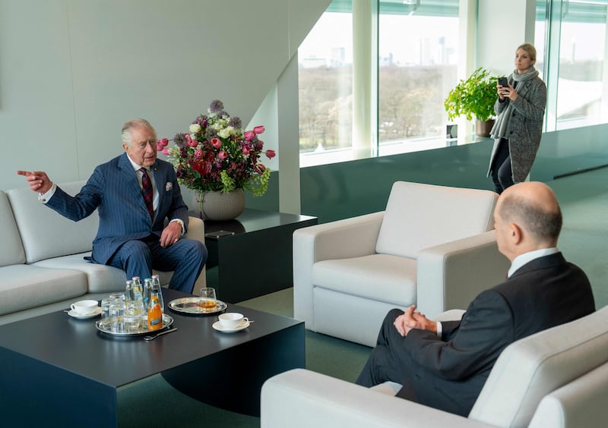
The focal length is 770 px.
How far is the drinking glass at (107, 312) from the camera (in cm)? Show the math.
Endpoints: (108, 297), (108, 326)
True size ≈ 12.8 cm
Apparent size = 326 - 297 = 29 px
Distance = focal length × true size / apparent size = 770 × 12.8 / 29 = 339.9 cm
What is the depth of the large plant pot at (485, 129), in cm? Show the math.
Endpoints: (474, 123), (494, 123)
True size ≈ 23.3 cm
Apparent size = 494 - 474 = 20 px
Distance = focal length × true size / apparent size = 770 × 23.3 / 20 = 897.0 cm
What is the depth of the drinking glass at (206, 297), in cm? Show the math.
Endpoints: (208, 287), (208, 310)
True size ≈ 10.5 cm
Apparent size = 310 - 287 = 23 px
Distance = focal length × true size / apparent size = 770 × 10.5 / 23 = 351.5 cm
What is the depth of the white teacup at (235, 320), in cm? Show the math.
Endpoints: (218, 321), (247, 318)
True size ≈ 12.0 cm
Apparent size = √((247 - 218)² + (321 - 318)²) = 29 px
Distance = focal length × true size / apparent size = 770 × 12.0 / 29 = 318.6 cm
